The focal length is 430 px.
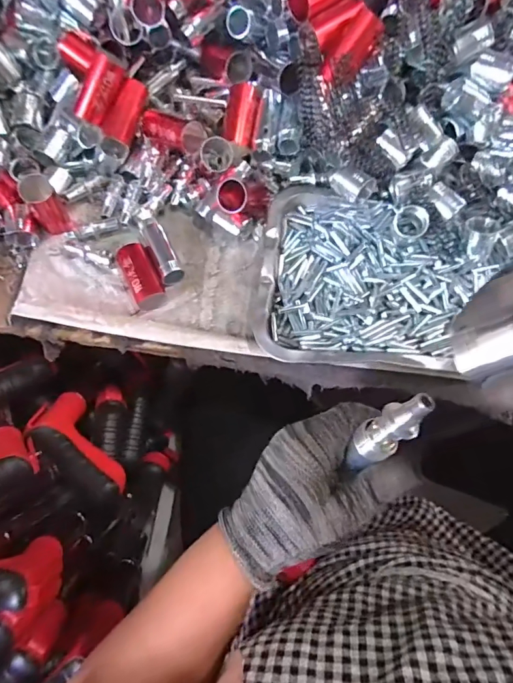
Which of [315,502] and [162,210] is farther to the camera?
[162,210]

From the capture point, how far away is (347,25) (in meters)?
0.389

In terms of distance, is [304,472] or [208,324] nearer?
[304,472]

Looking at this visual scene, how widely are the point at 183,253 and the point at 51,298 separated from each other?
0.440 feet

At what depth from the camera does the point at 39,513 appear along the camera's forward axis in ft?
1.717

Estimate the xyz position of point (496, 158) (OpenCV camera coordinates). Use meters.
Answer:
(0.223, -0.171, 0.400)

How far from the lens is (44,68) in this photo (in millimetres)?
445

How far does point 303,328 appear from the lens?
392mm

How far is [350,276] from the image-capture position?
1.304 feet

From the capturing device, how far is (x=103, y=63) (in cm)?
39.5

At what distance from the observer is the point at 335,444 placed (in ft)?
0.878

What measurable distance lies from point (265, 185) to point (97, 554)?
1.535 ft

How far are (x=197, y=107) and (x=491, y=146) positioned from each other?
0.299 metres

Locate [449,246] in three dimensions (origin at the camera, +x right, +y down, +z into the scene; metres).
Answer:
(0.184, -0.091, 0.411)

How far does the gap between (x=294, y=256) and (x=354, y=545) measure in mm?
308

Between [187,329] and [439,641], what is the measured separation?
29.4 centimetres

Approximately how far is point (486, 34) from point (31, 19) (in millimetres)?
435

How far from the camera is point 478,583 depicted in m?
0.379

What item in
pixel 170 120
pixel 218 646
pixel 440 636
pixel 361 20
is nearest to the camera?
pixel 440 636

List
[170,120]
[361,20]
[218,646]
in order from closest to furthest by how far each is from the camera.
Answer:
[218,646] < [361,20] < [170,120]

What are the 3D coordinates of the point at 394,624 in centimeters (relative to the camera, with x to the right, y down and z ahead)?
(8.4, 17.3, 26.3)

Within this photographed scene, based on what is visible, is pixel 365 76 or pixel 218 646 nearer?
pixel 218 646

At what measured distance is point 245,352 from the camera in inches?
15.63
